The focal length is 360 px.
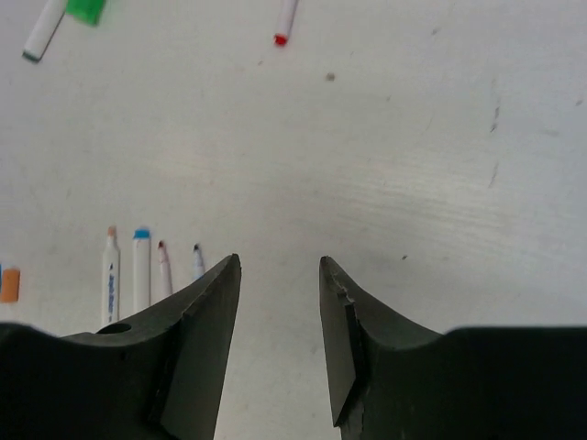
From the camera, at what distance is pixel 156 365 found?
6.2 cm

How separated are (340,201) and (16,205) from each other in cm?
31.4

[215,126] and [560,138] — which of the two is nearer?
[560,138]

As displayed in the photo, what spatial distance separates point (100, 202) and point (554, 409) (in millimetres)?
345

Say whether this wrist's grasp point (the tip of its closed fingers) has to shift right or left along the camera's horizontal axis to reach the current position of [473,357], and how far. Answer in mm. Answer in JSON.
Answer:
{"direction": "right", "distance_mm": 23}

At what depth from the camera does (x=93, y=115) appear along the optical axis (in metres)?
0.315

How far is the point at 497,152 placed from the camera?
22.6 centimetres

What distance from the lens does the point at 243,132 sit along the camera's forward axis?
275mm

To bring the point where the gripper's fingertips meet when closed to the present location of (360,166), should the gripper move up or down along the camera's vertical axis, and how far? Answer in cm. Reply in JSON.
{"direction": "up", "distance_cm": 5.8}

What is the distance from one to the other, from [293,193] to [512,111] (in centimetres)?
15.2

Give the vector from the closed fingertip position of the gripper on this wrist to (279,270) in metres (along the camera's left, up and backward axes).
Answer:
(0.005, -0.017, -0.119)

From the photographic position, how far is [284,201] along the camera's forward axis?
0.874 ft

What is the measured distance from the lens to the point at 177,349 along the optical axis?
7.2cm

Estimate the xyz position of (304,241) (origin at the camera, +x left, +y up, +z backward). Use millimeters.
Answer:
(-8, -12, -263)

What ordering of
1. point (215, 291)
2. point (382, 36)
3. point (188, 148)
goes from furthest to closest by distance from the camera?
point (188, 148) > point (382, 36) > point (215, 291)

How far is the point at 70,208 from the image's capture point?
1.063ft

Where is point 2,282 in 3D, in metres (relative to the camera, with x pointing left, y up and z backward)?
(0.282, -0.056, -0.344)

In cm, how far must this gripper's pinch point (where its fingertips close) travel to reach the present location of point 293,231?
11.7

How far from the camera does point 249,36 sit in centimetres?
27.1

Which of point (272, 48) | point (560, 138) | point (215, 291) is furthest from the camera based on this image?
point (272, 48)

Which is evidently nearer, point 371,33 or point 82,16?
point 371,33

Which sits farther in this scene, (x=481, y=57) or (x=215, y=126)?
(x=215, y=126)

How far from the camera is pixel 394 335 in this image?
0.072 metres

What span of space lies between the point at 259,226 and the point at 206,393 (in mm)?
181

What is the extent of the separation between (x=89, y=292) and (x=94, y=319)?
24mm

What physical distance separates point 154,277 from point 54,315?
4.72 inches

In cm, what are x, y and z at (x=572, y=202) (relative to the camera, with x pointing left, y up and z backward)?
(-16.9, 1.4, -21.5)
